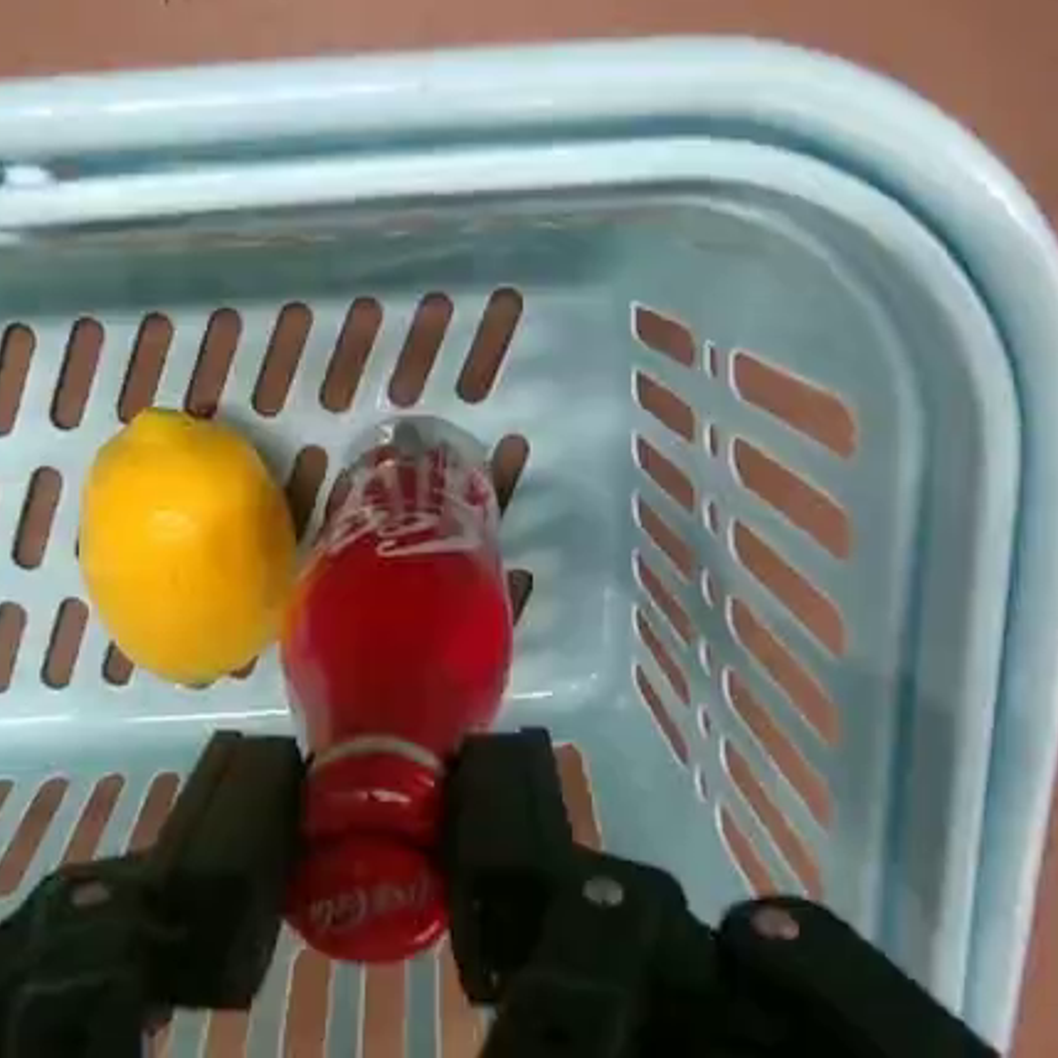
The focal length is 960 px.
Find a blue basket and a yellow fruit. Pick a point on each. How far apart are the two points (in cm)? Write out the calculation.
Blue basket: at (383, 94), depth: about 11.2 cm
Yellow fruit: at (186, 548), depth: about 26.1 cm
Gap across the image: about 9.0 cm
Depth gap = 26.1 - 11.2 = 14.9 cm
Total distance = sqrt(gap across the image^2 + depth gap^2) = sqrt(9.0^2 + 14.9^2) = 17.4 cm
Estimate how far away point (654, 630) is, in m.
0.291
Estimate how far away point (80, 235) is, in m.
0.126
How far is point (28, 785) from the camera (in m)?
0.322
